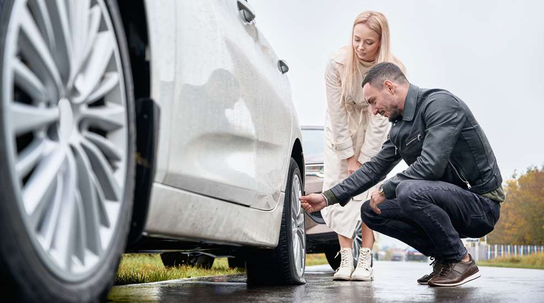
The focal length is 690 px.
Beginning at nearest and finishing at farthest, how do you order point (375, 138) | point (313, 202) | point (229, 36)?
point (229, 36), point (313, 202), point (375, 138)

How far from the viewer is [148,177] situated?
1.89 metres

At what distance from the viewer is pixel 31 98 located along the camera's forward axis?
4.89 ft

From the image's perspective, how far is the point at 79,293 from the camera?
1.58m

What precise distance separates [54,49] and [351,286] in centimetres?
288

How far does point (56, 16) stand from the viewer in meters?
1.55

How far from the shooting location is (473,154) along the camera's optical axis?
3.93 m

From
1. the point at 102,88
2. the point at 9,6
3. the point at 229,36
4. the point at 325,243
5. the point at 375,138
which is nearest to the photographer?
the point at 9,6

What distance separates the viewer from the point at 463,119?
3.87 m

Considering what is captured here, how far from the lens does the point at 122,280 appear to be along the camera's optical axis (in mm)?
4461

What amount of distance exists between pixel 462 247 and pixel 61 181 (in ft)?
9.45

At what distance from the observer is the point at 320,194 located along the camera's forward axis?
14.1ft

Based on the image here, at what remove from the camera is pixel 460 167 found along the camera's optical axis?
3.97 m

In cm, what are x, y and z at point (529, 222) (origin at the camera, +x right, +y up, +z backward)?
(1483, -413, -3988)

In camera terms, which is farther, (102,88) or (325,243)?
(325,243)

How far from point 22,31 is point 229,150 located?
1.18 m

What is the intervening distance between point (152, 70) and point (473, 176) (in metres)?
2.55

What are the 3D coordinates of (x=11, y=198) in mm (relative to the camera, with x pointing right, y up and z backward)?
(-502, -90, -1334)

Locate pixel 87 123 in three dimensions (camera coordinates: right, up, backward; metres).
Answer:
(-0.45, 0.07, -1.68)

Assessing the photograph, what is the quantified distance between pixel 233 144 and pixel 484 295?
1617 mm

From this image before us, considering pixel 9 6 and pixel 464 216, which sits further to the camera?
pixel 464 216

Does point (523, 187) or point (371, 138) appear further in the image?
point (523, 187)

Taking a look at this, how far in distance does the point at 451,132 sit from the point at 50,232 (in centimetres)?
277
